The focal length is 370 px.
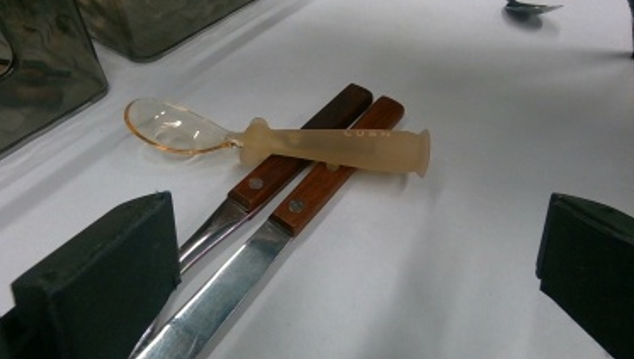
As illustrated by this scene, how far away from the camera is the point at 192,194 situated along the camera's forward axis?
158 millimetres

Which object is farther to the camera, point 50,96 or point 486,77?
point 486,77

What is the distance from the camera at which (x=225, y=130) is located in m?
0.17

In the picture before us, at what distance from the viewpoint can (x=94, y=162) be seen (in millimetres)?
164

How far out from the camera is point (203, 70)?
0.702 feet

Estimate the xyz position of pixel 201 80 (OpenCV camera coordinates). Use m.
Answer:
(-0.065, -0.056, 0.208)

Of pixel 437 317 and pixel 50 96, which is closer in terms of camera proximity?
pixel 437 317

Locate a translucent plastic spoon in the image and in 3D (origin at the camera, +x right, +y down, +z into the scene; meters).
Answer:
(305, 142), at (-0.005, -0.016, 0.156)

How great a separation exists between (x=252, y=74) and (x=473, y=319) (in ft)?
0.56

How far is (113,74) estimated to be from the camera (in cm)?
20.4

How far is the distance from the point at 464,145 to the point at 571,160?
0.191 feet

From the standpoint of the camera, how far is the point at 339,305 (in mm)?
133

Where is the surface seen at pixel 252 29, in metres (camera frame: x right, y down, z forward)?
(-0.043, -0.100, 0.247)

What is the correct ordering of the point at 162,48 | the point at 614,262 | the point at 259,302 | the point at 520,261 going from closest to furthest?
the point at 614,262 < the point at 259,302 < the point at 520,261 < the point at 162,48

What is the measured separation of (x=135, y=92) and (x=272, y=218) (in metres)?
0.11

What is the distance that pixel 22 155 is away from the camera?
16.3 centimetres

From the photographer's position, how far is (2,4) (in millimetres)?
137

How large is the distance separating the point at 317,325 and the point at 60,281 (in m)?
0.09
